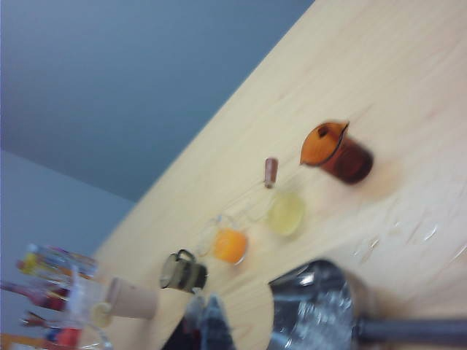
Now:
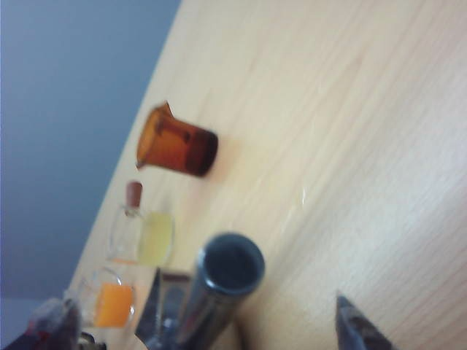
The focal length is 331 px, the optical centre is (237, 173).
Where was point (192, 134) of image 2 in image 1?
[358, 151]
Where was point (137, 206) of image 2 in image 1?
[274, 182]
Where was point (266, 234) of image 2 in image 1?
[422, 268]
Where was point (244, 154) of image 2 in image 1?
[406, 190]
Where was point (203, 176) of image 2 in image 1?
[351, 185]
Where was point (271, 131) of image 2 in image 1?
[445, 187]
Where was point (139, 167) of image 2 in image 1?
[305, 164]
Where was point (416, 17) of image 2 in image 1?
out of view
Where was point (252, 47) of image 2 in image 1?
[436, 93]
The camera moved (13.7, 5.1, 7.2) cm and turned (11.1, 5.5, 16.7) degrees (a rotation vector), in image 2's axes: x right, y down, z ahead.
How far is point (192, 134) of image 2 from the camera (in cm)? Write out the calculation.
Match in image 1: (358, 151)
Lens distortion: small
Without the rotation = (358, 151) rotated by (-11.1, -5.5, -16.7) degrees = (321, 186)
Shift in x = 321 - 192 = 129 px
Pixels from centre = 321 - 237 = 84 px
Depth = (focal length * move right - pixels from centre * move ahead) / shift = (331 * 13.7 - 84 * 7.2) / 129 = (4534.7 - 604.8) / 129 = 3929.9 / 129 = 30.5 cm
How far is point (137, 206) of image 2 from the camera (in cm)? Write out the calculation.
Match in image 1: (274, 182)
Lens distortion: small
Without the rotation = (274, 182) rotated by (-11.1, -5.5, -16.7) degrees = (253, 240)
Shift in x = 253 - 137 = 116 px
Pixels from centre = 253 - 237 = 16 px
Depth = (focal length * move right - pixels from centre * move ahead) / shift = (331 * 13.7 - 16 * 7.2) / 116 = (4534.7 - 115.2) / 116 = 4419.5 / 116 = 38.1 cm
